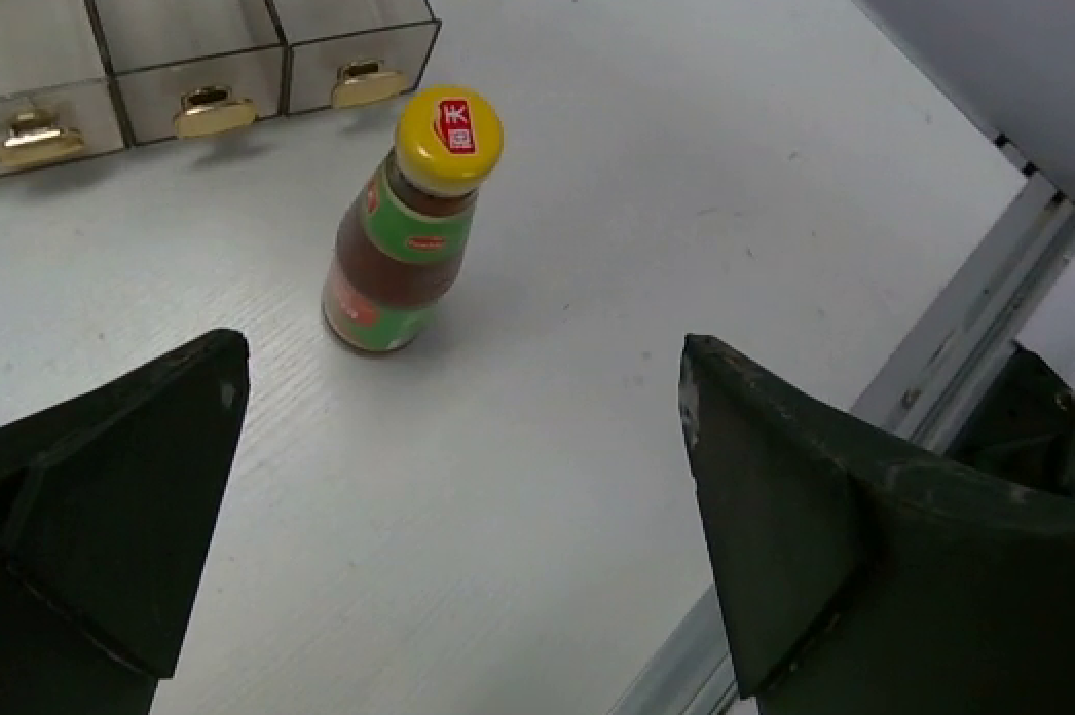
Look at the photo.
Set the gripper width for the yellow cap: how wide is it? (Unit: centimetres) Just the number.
3.3
